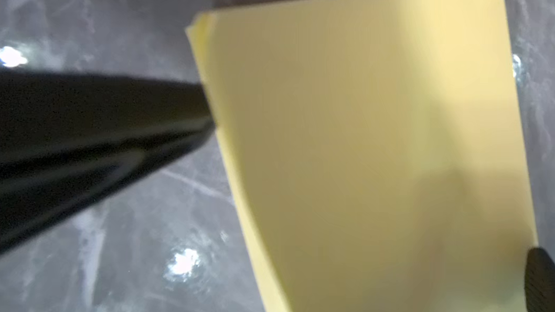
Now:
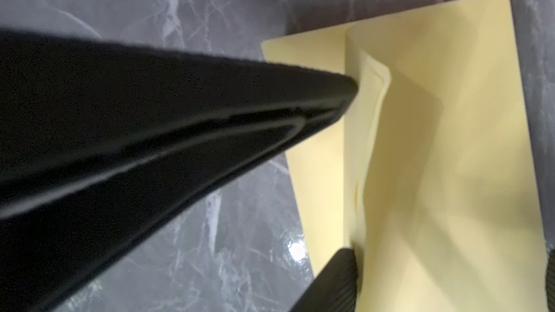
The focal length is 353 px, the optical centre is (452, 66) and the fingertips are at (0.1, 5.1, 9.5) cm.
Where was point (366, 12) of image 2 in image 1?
out of view
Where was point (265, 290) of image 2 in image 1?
out of view
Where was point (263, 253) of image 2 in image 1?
[170, 298]
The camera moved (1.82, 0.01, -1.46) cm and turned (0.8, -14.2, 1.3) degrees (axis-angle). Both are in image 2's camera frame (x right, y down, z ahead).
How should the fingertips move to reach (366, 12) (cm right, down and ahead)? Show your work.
Match in image 1: out of view, so can't triangulate
Depth ~ 11.5 cm
Right of the camera ~ -2.8 cm
Down from the camera ~ -1.6 cm
Offset = (right, down, depth) - fingertips = (-2.8, -1.6, 11.5) - (0.1, 5.1, 9.5) = (-2.9, -6.7, 2.0) cm
If I closed now, would that point be between the fingertips? no
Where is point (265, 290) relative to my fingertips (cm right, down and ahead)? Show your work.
Match in image 1: out of view, so can't triangulate
Depth ~ 13.5 cm
Right of the camera ~ -7.2 cm
Down from the camera ~ 8.0 cm
Offset = (right, down, depth) - fingertips = (-7.2, 8.0, 13.5) - (0.1, 5.1, 9.5) = (-7.3, 2.9, 4.0) cm
If I closed now, would that point be between the fingertips? no
